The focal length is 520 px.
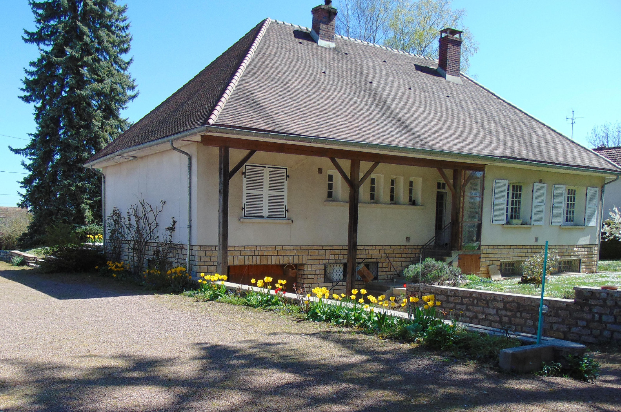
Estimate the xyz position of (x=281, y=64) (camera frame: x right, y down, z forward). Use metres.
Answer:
(-0.75, -3.62, 13.32)

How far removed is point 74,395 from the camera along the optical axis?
4133 mm

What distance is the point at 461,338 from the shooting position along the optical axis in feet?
19.1

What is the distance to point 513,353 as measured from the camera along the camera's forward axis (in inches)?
199

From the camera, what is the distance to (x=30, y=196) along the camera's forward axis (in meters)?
22.1

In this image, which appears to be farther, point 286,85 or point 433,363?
point 286,85

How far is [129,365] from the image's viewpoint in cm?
504

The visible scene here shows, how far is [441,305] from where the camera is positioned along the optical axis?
9.39 metres

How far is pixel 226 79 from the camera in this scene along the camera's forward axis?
12.0 metres

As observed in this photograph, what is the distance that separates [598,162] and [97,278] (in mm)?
15551

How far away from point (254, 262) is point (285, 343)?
5872 mm

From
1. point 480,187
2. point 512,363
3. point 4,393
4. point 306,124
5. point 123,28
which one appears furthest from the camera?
point 123,28

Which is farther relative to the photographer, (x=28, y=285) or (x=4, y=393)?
(x=28, y=285)

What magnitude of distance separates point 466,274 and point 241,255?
247 inches

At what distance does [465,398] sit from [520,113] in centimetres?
1639

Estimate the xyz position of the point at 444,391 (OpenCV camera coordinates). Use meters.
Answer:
(1.15, 1.60, 4.47)

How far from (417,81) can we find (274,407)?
14241 mm

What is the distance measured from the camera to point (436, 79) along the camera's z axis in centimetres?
1761

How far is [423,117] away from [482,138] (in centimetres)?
180

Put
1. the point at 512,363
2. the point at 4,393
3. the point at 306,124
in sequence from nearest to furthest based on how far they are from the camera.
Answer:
the point at 4,393 → the point at 512,363 → the point at 306,124

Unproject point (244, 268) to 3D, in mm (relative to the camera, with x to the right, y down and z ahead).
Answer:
(-1532, 1459, 12094)

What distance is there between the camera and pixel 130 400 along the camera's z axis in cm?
405

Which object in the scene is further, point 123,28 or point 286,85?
point 123,28
